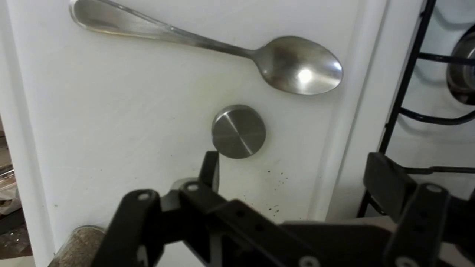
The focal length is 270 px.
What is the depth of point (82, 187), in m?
0.239
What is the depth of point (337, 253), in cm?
8.3
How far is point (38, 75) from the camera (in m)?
0.203
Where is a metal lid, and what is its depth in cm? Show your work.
Position in the image: (238, 130)
Edges: (211, 131), (265, 131)
Span in pixels = 265 − 211 = 54 px
Real span ≈ 4.4 cm
Depth = focal length × real span ÷ span in pixels = 270 × 4.4 ÷ 54 = 22.0 cm
